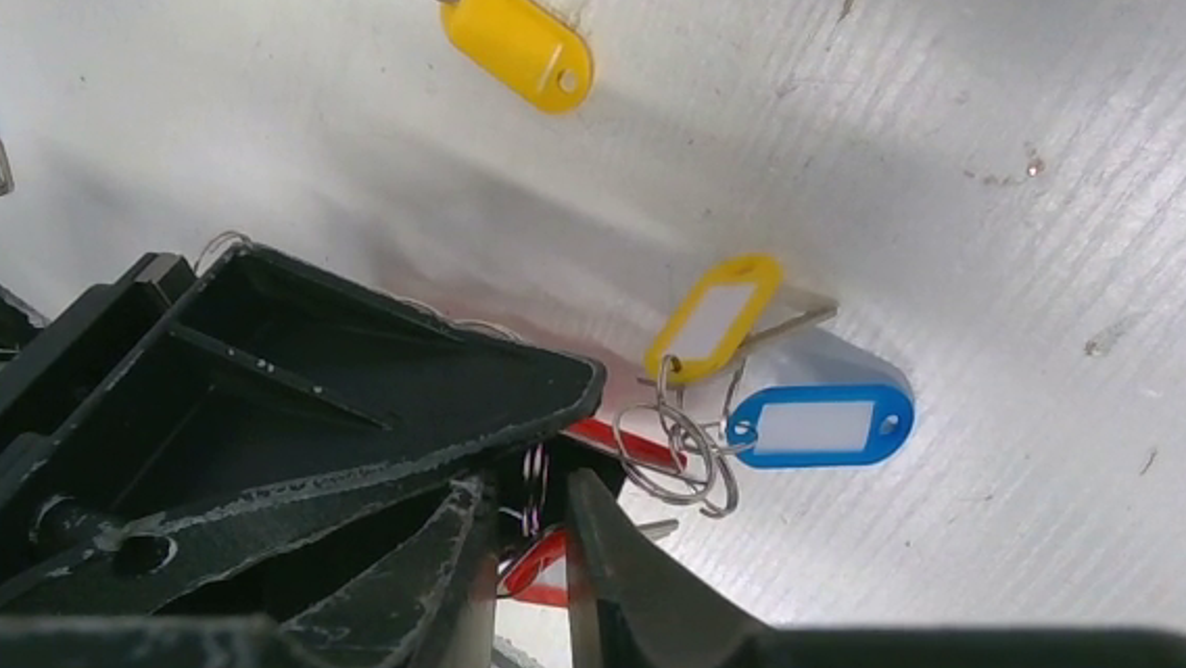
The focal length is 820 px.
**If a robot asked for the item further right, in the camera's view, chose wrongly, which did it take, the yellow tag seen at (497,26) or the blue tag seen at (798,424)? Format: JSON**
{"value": "the yellow tag"}

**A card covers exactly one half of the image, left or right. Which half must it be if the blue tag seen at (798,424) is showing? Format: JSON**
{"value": "left"}

